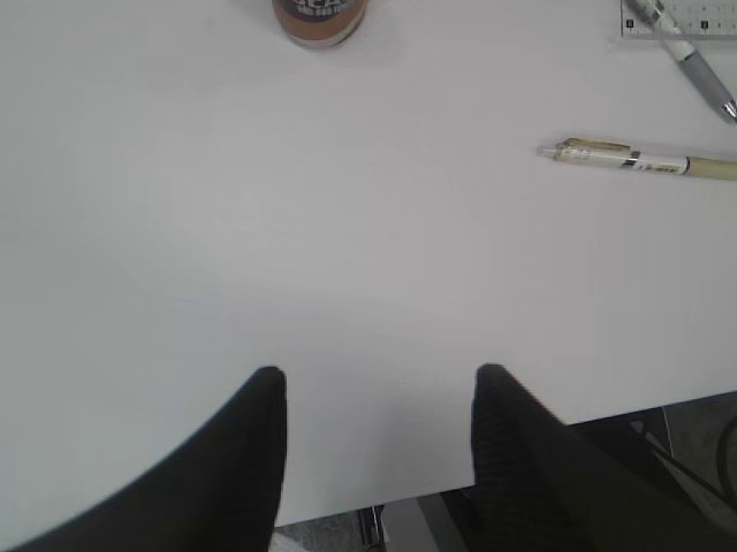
Distance and direction, both horizontal and vertical, from the gripper's aim to the ruler in millimeters? Use a full sentence. Answer: The alignment correction needed for the ruler in the tool frame is 215 millimetres right and 84 millimetres up.
Distance and direction, both horizontal and vertical, from the gripper's aim to the coffee in millimeters? Use a full sentence. Answer: The alignment correction needed for the coffee in the tool frame is 32 millimetres left and 81 millimetres up.
Distance and direction, both horizontal and vertical, from the gripper's aim to the pen near column 715, row 97 in millimeters? Use a full sentence. Answer: The alignment correction needed for the pen near column 715, row 97 in the tool frame is 220 millimetres right and 37 millimetres up.
Along the gripper's forward direction, how far do the fingertips have left to the coffee in millimeters? Use a full sentence. Answer: The forward distance from the fingertips along the gripper's axis to the coffee is 241 millimetres.
Along the approach axis only, how far from the fingertips to the pen near column 715, row 97 in millimeters? Use a full sentence. Answer: The axial distance from the jaws to the pen near column 715, row 97 is 284 millimetres.
In gripper-forward terms, how far away is the ruler from the tips in millimeters? Use a full sentence. Answer: In the pointing direction, the distance still to close between the jaws and the ruler is 304 millimetres.
